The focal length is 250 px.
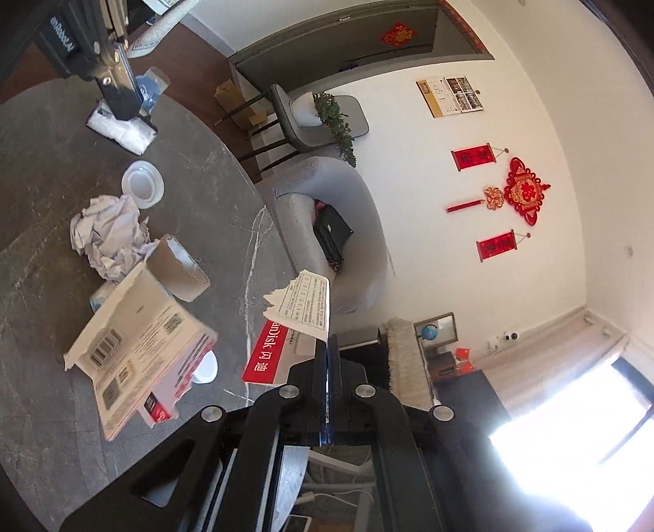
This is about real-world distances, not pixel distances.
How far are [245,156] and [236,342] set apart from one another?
1.230m

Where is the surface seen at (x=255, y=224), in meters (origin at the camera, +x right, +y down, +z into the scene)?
(-0.099, -0.071, 0.338)

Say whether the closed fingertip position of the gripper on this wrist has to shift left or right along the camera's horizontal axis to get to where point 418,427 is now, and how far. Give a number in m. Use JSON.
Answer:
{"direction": "right", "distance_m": 0.029}

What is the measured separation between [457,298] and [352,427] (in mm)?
1734

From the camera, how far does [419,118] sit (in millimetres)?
1346

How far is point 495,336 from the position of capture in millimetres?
1535

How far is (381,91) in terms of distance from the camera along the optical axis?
1.349 m

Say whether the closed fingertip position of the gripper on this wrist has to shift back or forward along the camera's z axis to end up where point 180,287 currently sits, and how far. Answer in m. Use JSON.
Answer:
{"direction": "forward", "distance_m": 0.026}

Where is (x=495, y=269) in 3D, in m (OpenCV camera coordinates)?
(1.165, -0.041, 1.453)

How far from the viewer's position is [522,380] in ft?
3.725

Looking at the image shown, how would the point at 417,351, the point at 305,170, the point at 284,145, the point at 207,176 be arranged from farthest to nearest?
1. the point at 284,145
2. the point at 417,351
3. the point at 305,170
4. the point at 207,176

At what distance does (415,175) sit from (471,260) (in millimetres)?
674

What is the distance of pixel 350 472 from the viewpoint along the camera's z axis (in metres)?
0.878

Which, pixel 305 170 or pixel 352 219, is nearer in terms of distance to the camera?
pixel 305 170

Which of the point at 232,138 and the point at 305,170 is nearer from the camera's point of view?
the point at 305,170

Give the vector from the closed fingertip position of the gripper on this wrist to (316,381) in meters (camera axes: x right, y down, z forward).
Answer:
(-0.005, 0.003, -0.041)

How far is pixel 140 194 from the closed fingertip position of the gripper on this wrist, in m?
0.183

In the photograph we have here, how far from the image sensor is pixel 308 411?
0.076 metres

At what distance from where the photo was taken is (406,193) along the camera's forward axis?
4.867 feet

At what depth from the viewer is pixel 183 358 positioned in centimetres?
9.4

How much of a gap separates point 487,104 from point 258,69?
6.623ft

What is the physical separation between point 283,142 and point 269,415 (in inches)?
51.97

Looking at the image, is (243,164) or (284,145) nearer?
(243,164)

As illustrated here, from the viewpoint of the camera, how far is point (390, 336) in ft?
5.030

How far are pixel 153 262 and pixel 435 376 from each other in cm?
175.1

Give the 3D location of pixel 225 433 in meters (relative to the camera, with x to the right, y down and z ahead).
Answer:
(-0.031, 0.048, 0.061)

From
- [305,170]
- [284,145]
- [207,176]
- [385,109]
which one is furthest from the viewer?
[284,145]
